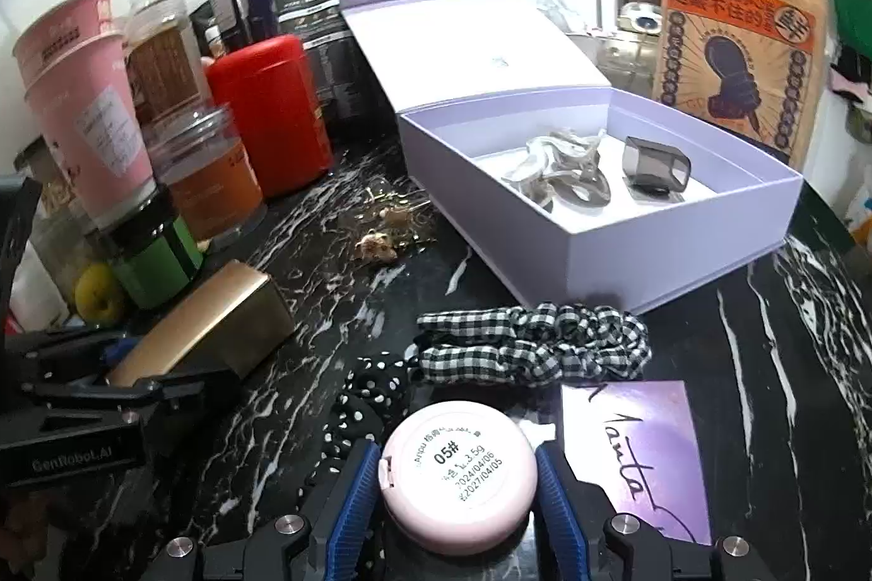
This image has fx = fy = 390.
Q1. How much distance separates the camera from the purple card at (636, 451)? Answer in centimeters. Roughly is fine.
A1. 12 cm

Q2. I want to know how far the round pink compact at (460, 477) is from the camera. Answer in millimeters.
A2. 108 mm

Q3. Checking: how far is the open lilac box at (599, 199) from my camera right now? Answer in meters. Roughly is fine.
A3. 0.24 m

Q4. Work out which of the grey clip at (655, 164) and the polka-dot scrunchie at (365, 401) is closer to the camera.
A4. The polka-dot scrunchie

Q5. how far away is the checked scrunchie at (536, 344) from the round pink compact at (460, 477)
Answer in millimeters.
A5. 58 mm

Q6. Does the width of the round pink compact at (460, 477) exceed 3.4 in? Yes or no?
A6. No

